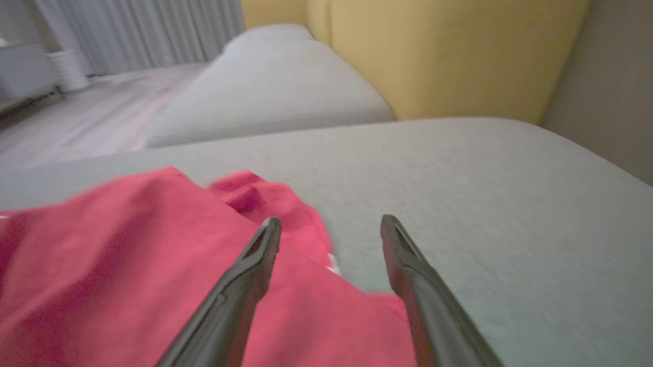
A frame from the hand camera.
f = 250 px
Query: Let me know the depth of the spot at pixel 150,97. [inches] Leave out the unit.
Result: 78.2
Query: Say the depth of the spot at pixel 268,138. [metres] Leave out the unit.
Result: 0.354
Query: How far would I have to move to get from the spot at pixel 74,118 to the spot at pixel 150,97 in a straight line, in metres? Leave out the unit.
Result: 0.529
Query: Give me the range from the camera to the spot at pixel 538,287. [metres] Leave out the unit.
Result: 0.159
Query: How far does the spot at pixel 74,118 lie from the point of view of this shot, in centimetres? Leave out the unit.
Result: 176.0
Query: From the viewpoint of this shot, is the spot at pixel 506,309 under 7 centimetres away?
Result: No.
